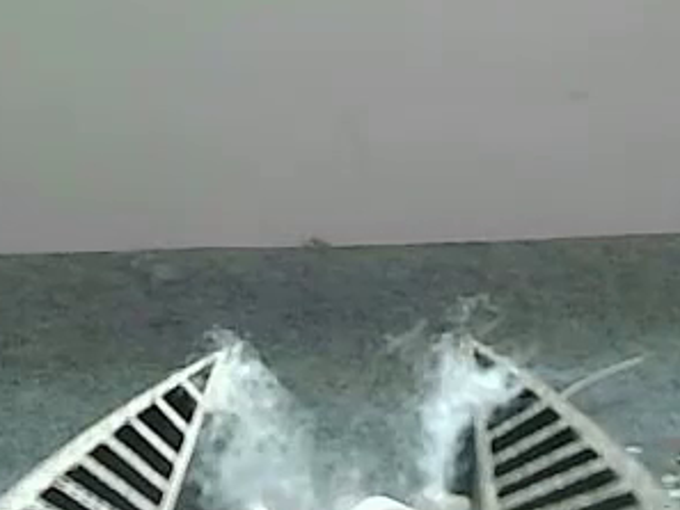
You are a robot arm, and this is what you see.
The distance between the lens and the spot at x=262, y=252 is 52.0 cm.
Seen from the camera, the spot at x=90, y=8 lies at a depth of 44.4 cm.
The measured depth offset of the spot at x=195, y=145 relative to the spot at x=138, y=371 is 7.9 cm.
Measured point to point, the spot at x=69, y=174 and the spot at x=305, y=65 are 12.3 cm apart.
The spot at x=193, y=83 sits 47.7 cm from the camera.
